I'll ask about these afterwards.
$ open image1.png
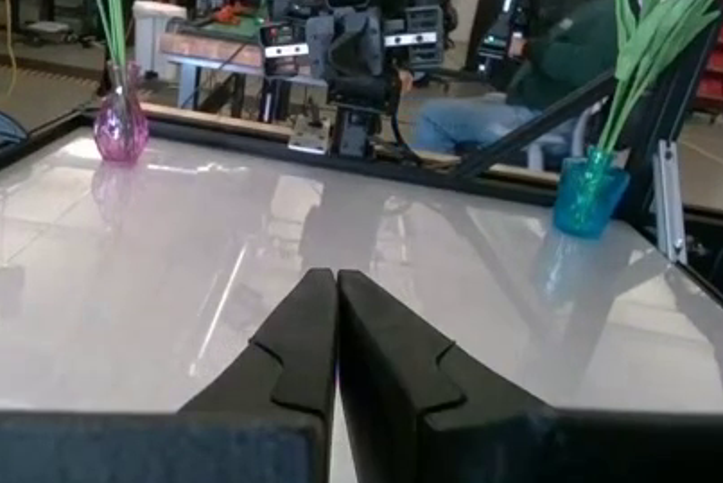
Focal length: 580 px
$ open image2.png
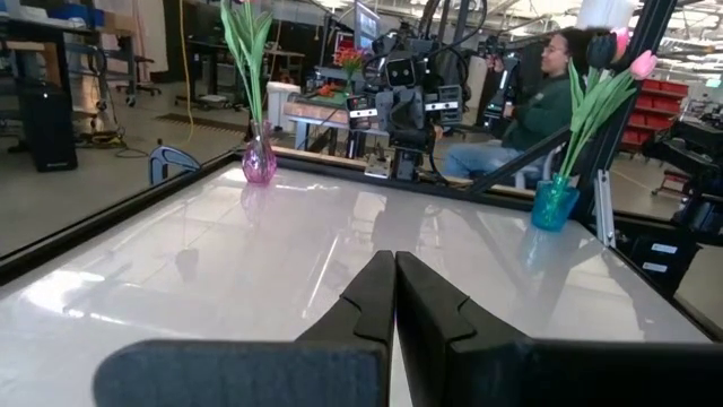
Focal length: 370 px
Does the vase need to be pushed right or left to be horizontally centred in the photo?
left
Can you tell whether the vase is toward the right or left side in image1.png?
right
